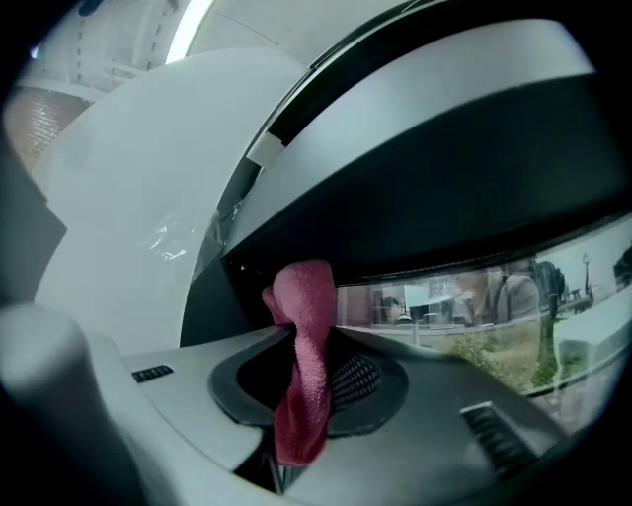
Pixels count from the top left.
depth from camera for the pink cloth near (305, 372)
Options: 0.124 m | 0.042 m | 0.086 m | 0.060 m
0.086 m
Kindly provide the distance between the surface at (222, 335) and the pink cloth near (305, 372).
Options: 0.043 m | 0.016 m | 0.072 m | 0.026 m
0.072 m
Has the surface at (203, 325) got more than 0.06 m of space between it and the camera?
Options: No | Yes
Yes
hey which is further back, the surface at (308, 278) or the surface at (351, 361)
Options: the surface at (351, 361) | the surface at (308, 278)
the surface at (308, 278)
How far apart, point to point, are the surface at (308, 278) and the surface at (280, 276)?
0.021 m
